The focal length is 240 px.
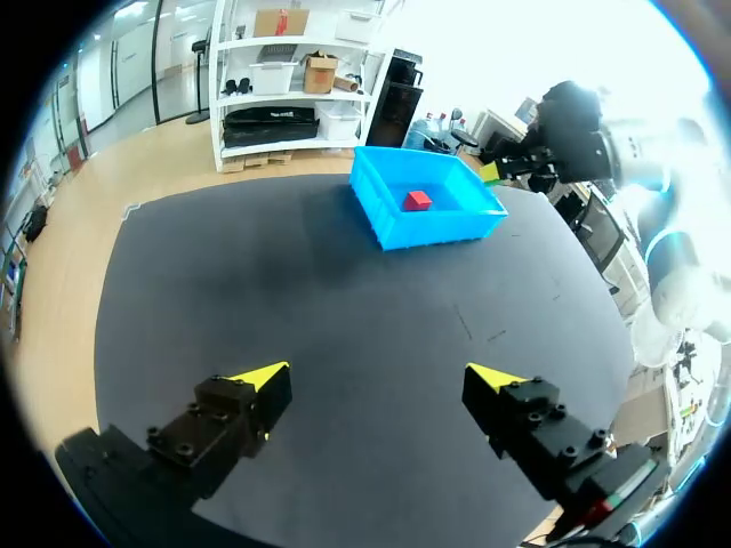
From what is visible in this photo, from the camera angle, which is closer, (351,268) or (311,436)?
(311,436)

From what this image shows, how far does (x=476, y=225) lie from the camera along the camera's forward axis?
1.159 ft

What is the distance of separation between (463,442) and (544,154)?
348 mm

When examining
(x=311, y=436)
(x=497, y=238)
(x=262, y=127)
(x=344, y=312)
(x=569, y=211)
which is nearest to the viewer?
(x=311, y=436)

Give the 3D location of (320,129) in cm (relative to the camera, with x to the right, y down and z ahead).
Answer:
(-43.3, -115.9, 156.5)

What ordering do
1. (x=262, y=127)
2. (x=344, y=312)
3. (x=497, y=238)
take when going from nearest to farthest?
1. (x=344, y=312)
2. (x=497, y=238)
3. (x=262, y=127)

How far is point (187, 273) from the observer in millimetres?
230

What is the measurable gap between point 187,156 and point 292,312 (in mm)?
2139

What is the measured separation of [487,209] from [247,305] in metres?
0.402

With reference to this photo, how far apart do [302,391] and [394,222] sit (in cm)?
21.1

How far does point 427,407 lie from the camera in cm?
22.4

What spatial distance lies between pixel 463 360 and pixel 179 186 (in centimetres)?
190.4

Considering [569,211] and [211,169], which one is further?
[569,211]

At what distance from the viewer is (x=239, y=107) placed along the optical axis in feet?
4.104

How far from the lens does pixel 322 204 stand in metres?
0.347

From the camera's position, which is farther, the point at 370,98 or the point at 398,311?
the point at 370,98

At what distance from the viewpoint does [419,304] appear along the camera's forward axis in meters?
0.293

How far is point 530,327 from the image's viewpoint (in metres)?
0.323

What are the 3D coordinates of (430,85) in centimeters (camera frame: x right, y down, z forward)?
(47.3, -171.5, 156.9)

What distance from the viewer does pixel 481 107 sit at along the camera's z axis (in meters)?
1.926

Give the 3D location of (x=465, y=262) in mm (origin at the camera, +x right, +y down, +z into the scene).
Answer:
(139, -27, 357)

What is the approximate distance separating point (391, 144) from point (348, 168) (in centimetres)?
54.8

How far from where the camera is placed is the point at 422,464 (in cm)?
18.8
